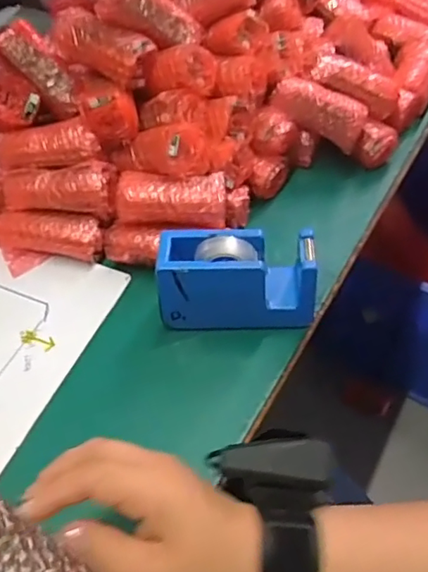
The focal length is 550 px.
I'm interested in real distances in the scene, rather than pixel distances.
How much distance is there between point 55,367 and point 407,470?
1045 millimetres

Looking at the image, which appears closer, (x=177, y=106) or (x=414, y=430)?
(x=177, y=106)

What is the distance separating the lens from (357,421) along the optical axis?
1207mm

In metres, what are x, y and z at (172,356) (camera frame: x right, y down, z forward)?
(-0.036, 0.062, 0.495)

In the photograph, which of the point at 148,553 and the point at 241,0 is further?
the point at 241,0

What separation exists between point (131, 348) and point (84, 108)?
0.220m

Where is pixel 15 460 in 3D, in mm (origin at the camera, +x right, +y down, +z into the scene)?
(-148, 129, 426)

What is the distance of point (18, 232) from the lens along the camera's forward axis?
0.528 meters

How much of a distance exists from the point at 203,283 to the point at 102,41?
0.251 meters

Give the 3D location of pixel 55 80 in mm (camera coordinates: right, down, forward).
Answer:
(-152, -197, 524)

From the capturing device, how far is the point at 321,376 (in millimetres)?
1203

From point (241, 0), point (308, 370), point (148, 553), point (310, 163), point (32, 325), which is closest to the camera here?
point (148, 553)

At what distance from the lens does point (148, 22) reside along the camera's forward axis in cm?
51.0

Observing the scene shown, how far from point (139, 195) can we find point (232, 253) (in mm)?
112

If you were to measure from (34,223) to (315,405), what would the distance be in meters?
0.854

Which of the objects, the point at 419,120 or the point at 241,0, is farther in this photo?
the point at 419,120

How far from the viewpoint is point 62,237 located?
52.3 cm

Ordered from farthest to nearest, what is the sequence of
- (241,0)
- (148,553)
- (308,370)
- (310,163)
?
1. (308,370)
2. (310,163)
3. (241,0)
4. (148,553)

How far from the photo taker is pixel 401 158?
2.020ft

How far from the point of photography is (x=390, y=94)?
0.580 meters

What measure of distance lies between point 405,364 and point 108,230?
808 mm

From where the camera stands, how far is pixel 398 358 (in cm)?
113.5

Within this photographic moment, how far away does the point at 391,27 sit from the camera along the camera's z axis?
720mm
